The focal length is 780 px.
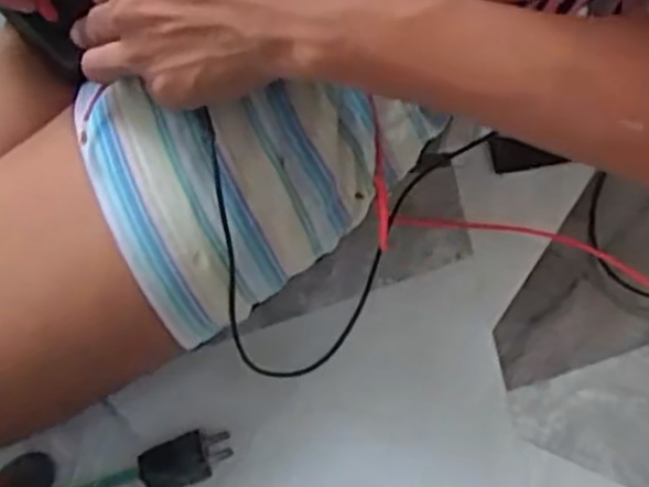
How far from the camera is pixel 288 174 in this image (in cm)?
39.0

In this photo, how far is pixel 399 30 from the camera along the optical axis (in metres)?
0.31

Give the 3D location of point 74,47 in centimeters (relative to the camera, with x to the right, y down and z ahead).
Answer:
(-14.1, -11.0, 42.5)

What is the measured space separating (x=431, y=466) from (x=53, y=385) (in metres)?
0.24

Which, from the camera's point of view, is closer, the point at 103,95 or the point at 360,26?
the point at 360,26

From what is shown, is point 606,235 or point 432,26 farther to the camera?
point 606,235

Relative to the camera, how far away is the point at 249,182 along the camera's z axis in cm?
38.1

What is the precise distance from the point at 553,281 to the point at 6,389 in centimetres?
33.8

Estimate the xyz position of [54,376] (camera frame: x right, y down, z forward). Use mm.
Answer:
(-134, 65, 381)

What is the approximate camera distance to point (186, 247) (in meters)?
0.38

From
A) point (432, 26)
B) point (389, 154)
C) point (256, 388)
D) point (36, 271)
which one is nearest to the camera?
point (432, 26)

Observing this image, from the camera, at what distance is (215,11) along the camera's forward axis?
1.061 ft

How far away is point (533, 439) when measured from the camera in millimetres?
496

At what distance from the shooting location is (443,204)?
530 millimetres

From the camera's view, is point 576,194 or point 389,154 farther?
point 576,194

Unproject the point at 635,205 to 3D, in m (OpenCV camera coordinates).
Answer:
(0.201, -0.026, 0.526)

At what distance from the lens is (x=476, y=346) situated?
507 mm

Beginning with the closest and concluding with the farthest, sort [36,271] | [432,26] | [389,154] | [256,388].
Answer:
[432,26], [36,271], [389,154], [256,388]

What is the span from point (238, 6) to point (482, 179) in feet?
0.82

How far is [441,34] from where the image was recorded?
1.006ft

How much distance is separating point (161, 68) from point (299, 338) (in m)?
0.22

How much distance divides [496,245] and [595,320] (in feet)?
0.25

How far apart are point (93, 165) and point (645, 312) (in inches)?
13.99
